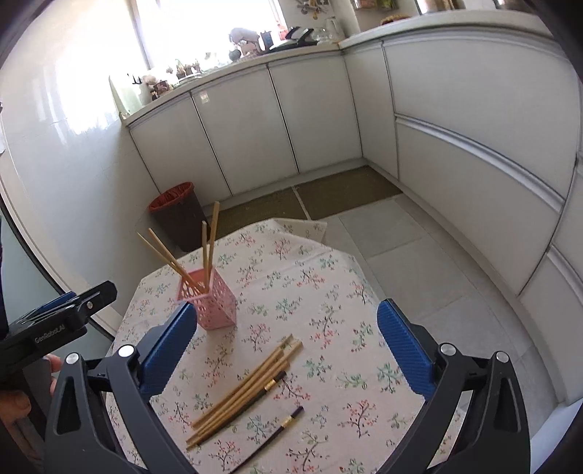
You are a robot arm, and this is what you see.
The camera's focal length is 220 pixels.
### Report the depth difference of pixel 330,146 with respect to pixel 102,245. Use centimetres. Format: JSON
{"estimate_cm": 55.4}

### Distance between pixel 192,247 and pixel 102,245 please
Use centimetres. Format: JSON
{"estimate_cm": 51.5}

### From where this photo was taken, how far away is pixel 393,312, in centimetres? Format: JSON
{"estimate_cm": 9.3}

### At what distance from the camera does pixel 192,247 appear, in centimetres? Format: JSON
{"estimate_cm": 109.2}

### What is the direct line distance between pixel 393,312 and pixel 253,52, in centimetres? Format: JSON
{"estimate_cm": 164.5}

